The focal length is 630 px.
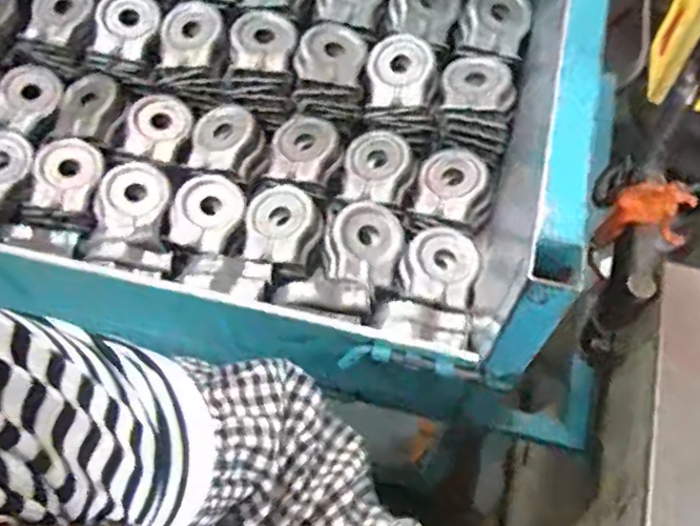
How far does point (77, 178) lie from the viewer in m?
0.91

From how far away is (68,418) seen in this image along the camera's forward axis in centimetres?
21.6

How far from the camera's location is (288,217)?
0.87 metres

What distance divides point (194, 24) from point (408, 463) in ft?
2.92

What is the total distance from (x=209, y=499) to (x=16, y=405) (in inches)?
4.95

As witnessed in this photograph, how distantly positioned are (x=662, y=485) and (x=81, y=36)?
37.96 inches

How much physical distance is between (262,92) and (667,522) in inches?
29.60

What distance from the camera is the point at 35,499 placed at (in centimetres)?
19.1

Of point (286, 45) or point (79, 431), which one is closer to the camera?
point (79, 431)

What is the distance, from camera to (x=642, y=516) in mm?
528

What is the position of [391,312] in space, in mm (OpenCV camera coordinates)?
(50, 60, 761)

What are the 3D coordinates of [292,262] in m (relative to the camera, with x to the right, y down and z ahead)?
(-0.076, -0.001, 0.846)

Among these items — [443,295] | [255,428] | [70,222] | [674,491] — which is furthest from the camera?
[70,222]

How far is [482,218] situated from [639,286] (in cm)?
33.2

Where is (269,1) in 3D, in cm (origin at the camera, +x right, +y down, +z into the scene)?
(-12.6, -40.8, 99.2)

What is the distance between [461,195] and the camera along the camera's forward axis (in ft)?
2.91

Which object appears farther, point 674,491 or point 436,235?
point 436,235

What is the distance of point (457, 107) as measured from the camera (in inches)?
34.74

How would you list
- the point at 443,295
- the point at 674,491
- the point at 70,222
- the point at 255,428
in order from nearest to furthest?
the point at 255,428
the point at 674,491
the point at 443,295
the point at 70,222

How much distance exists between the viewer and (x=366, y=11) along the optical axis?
3.228 ft

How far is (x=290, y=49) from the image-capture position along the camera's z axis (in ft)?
3.13

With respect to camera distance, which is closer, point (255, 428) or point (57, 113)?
point (255, 428)

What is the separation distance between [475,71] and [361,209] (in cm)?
27.1
